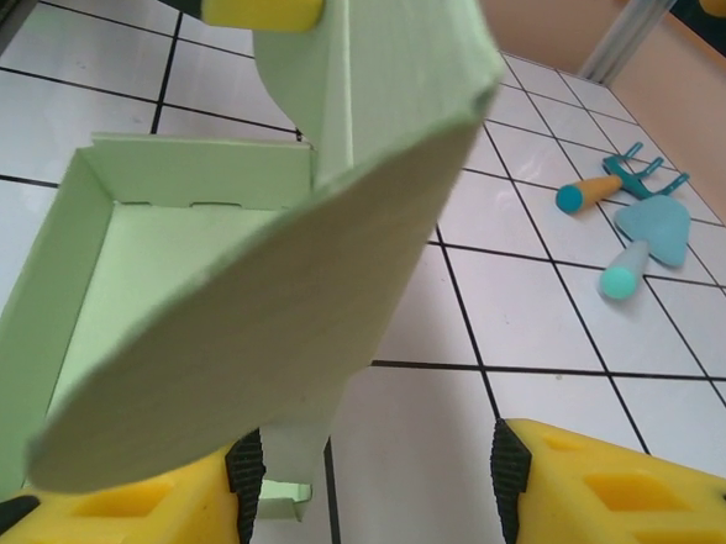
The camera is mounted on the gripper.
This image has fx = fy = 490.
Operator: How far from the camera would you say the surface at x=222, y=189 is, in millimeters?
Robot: 231 mm
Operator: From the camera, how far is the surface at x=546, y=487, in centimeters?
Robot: 6.8 cm
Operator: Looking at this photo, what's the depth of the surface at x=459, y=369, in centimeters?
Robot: 28.1 cm
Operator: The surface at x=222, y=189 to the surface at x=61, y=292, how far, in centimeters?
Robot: 8.1 cm
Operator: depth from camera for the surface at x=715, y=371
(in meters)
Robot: 0.365 m
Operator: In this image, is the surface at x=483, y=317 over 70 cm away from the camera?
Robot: no
